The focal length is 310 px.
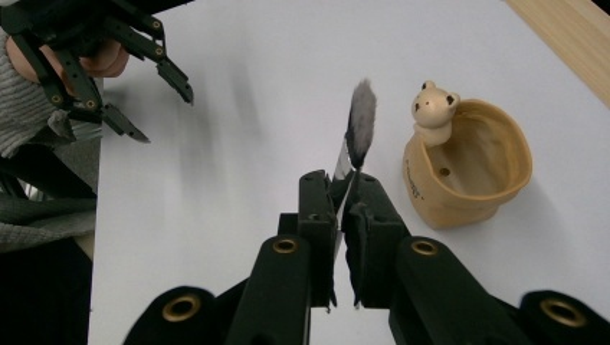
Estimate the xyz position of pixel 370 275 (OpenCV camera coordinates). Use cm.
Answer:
(1.6, 2.5, 7.7)

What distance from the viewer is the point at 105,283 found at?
0.292 meters

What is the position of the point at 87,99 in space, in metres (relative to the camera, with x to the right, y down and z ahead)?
(-0.172, -0.057, 0.245)

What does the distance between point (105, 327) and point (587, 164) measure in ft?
1.438

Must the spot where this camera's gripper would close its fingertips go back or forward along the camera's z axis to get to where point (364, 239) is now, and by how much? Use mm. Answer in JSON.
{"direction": "back", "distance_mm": 35}

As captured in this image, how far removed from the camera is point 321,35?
1.270 feet

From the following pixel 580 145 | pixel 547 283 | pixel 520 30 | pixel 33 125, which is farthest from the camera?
pixel 33 125

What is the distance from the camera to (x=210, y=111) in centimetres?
36.3

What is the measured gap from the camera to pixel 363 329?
9.25 inches

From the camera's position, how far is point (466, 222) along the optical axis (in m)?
0.236

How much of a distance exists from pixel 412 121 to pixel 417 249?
26.0 centimetres

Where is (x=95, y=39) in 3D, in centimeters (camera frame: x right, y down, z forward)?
(-17.9, -11.4, 26.5)

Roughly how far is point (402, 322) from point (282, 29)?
404 mm

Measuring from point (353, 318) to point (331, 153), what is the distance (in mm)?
149

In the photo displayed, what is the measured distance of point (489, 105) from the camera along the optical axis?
215 millimetres

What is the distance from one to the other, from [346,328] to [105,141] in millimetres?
342

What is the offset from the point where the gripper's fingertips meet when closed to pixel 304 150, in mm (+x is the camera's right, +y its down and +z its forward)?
(-9, -29, 205)

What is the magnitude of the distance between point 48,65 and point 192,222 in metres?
0.172

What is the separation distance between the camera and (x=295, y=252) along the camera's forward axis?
0.071m

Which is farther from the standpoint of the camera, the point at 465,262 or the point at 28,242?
the point at 28,242

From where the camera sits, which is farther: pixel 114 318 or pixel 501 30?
pixel 501 30

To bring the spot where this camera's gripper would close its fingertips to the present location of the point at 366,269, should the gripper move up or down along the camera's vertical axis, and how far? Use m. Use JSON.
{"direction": "down", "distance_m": 0.017}

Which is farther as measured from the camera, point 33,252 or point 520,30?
point 33,252

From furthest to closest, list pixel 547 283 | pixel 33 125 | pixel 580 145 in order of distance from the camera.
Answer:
1. pixel 33 125
2. pixel 580 145
3. pixel 547 283

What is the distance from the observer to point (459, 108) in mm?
222

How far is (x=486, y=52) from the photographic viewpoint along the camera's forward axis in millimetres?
332

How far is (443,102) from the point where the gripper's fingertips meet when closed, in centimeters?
12.2
